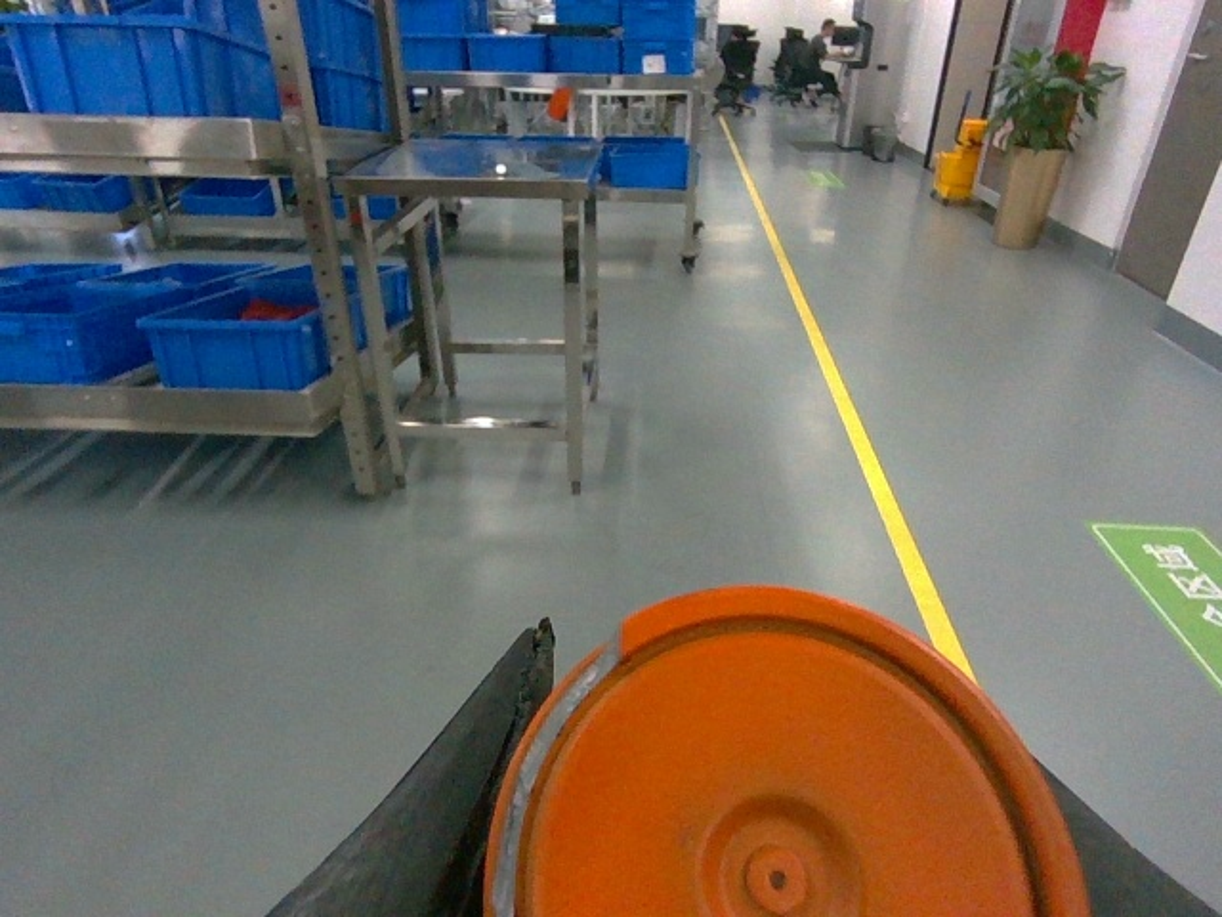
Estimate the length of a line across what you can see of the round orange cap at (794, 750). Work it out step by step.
Physical size: about 4.4 cm
Endpoints: (516, 750), (1026, 750)
Apparent size = 1026 - 516 = 510 px
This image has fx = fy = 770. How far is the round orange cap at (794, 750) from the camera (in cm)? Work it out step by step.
Distance from the camera = focal length * physical size / apparent size = 770 * 4.4 / 510 = 6.6 cm
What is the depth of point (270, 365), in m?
1.69
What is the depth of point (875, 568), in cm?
176.4
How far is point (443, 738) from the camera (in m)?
0.07
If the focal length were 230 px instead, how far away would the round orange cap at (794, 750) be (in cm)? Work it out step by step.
Distance from the camera = focal length * physical size / apparent size = 230 * 4.4 / 510 = 2.0 cm
